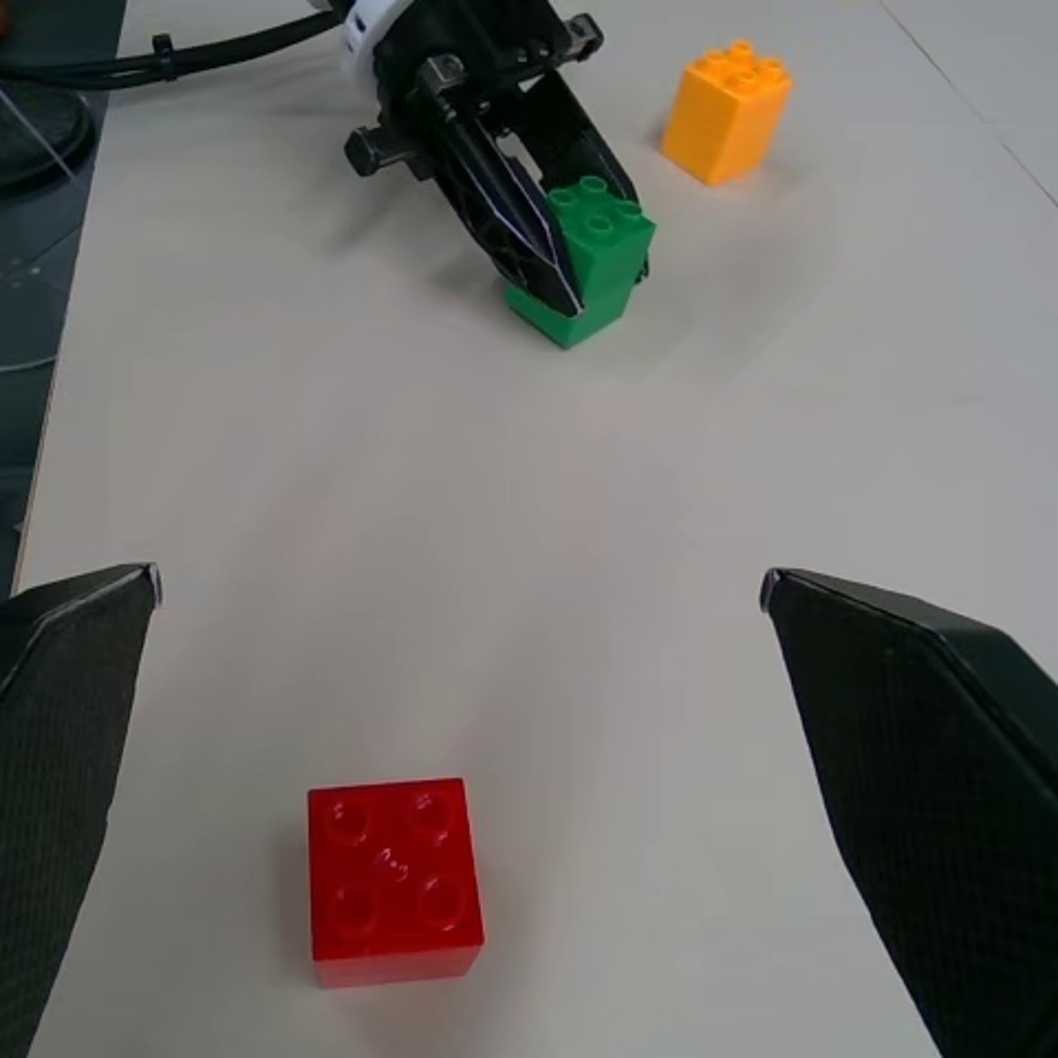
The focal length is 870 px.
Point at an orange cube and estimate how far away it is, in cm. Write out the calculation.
Location: (724, 113)
Opposite edges: (674, 92), (772, 131)
Apparent size = sqrt((772 - 674)^2 + (131 - 92)^2) = 105 px
Actual size: about 4.0 cm
Depth = focal length * actual size / apparent size = 870 * 4.0 / 105 = 33.1 cm
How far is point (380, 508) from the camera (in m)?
0.247
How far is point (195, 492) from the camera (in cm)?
24.9
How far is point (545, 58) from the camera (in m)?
0.272
